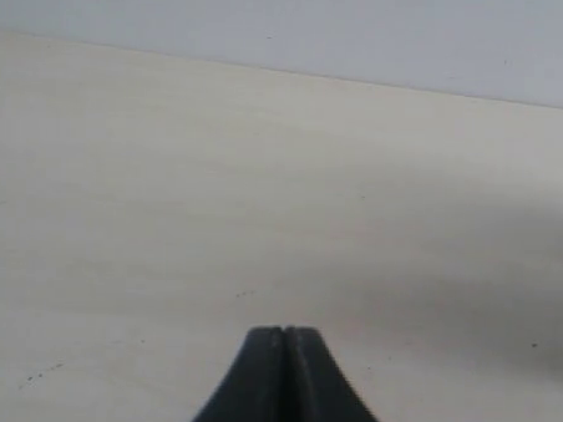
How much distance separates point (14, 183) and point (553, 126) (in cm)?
52.2

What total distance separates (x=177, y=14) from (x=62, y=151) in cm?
23.6

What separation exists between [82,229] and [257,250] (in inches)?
4.77

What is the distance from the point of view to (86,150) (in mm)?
508

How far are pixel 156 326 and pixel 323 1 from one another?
416 millimetres

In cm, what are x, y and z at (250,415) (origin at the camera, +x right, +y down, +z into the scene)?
(-0.4, 2.8, 8.4)

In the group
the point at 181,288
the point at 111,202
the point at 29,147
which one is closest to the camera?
the point at 181,288

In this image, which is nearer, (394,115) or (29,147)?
(29,147)

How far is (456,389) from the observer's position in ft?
1.139

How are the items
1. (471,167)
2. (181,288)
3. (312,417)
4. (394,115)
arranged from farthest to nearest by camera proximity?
(394,115), (471,167), (181,288), (312,417)

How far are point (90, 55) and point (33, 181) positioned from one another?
0.245 meters

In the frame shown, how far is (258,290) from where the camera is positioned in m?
0.394

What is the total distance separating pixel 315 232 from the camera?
45.2cm

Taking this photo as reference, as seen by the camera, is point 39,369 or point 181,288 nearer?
point 39,369

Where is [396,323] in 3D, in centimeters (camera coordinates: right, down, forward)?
(7.2, 7.0, 38.4)

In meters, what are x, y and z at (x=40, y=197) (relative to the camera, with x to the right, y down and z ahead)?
(-0.176, -0.010, 0.450)

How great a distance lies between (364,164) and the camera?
540 mm

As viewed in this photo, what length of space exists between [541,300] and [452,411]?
0.126 metres

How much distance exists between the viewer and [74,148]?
50.8 centimetres

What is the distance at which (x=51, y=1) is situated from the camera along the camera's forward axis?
0.665m

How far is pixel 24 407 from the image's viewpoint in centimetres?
30.8

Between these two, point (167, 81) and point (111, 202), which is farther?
point (167, 81)

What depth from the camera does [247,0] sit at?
0.645 metres
